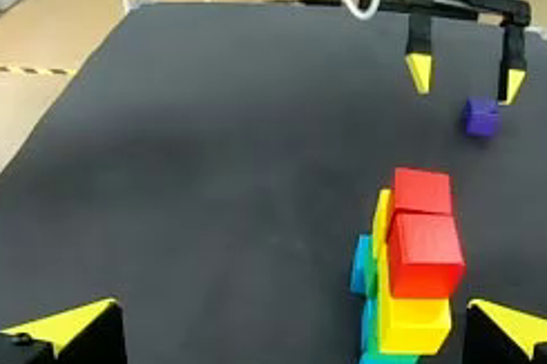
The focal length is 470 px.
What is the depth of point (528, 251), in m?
0.356
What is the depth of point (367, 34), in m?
0.657
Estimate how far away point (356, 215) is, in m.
0.382
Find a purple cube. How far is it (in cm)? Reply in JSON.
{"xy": [483, 112], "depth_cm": 46.7}
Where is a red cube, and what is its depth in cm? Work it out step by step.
Location: (423, 246)
Edge pixels: (426, 215), (426, 298)
Span in the image = 298 - 215 = 83 px
Physical span ≈ 3.9 cm
Distance = focal length * physical span / span in the image = 470 * 3.9 / 83 = 22.1 cm
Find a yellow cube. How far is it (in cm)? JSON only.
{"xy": [414, 327], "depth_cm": 20.8}
